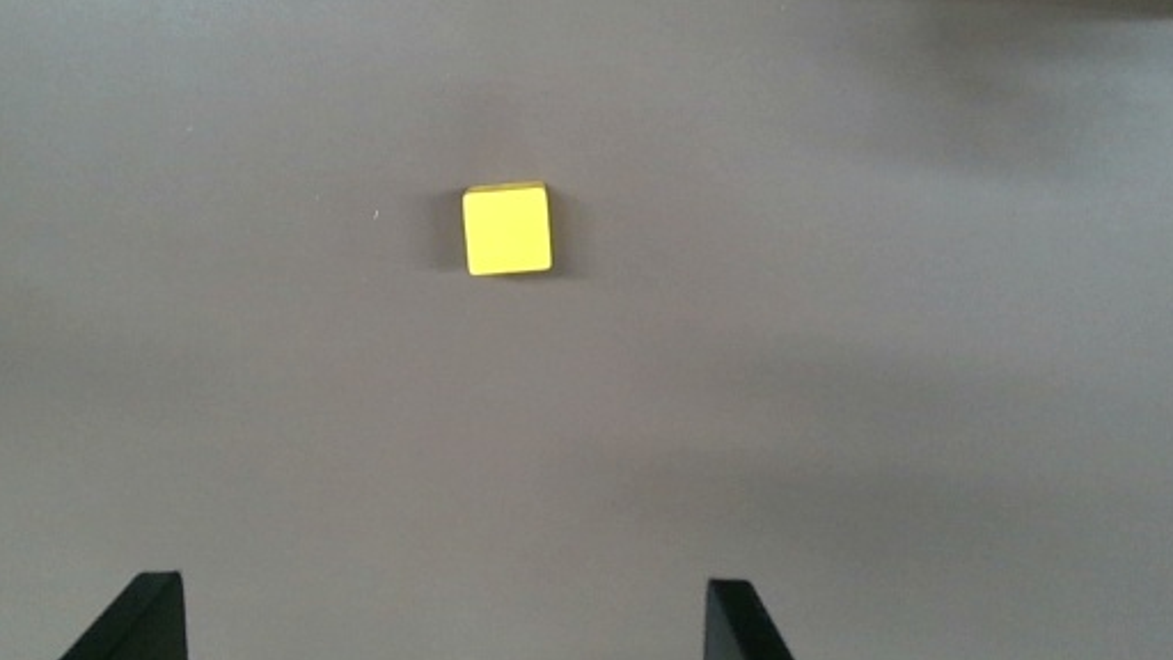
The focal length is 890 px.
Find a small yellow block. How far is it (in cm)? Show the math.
Position in the image: (509, 228)
Edges: (503, 183), (510, 272)
Apparent size = sqrt((510 - 503)^2 + (272 - 183)^2) = 89 px
Real size: about 5.5 cm
Depth = focal length * real size / apparent size = 890 * 5.5 / 89 = 55.0 cm
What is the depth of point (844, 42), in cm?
54.8
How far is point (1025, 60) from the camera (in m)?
0.546
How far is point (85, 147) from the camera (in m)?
0.573
